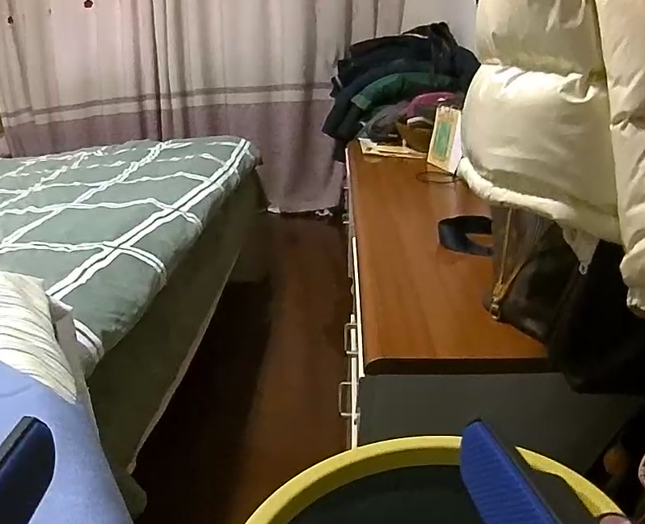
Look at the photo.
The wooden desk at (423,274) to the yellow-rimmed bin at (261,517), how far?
25.4 inches.
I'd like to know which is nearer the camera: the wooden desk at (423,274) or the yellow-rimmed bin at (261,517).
The yellow-rimmed bin.
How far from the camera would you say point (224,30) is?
105.8 inches.
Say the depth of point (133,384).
34.8 inches.
